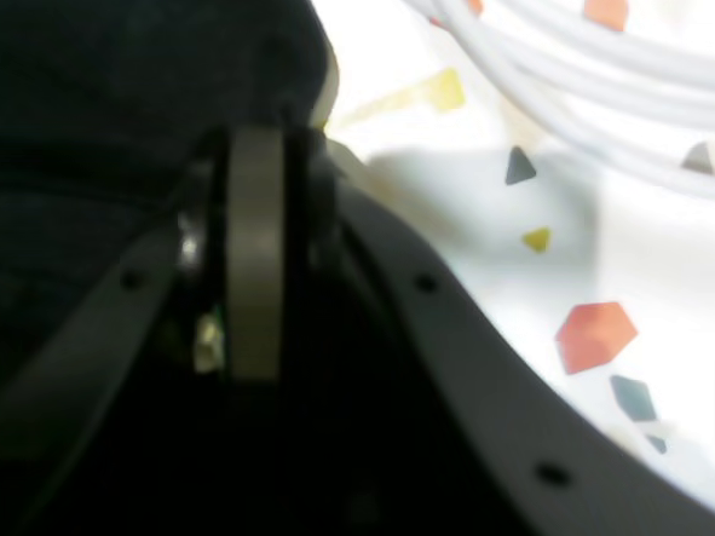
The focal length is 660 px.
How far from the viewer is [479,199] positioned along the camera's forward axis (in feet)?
0.389

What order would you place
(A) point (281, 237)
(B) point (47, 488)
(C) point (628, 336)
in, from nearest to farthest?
(B) point (47, 488) → (A) point (281, 237) → (C) point (628, 336)

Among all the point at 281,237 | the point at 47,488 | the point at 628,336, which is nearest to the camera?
the point at 47,488

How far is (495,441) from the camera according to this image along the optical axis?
0.209 feet

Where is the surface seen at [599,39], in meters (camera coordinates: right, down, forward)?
(0.039, -0.038, 0.113)

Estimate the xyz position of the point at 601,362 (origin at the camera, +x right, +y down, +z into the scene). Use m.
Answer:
(0.043, 0.016, 0.125)

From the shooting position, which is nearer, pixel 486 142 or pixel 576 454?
pixel 576 454

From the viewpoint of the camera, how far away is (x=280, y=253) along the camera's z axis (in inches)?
3.79

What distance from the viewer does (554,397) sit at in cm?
7.1

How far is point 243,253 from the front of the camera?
9.5 cm

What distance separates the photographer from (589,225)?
0.120 metres

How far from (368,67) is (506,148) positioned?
1.08 inches

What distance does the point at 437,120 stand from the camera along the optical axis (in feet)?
0.380

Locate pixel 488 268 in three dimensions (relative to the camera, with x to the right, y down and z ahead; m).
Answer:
(0.023, 0.000, 0.121)

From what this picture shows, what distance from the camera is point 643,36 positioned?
0.114 metres

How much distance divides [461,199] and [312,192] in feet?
0.101

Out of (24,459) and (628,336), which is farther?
(628,336)

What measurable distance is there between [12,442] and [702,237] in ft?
0.365

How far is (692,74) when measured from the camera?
11.5cm

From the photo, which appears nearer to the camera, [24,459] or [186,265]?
[24,459]

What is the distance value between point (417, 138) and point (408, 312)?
0.047m
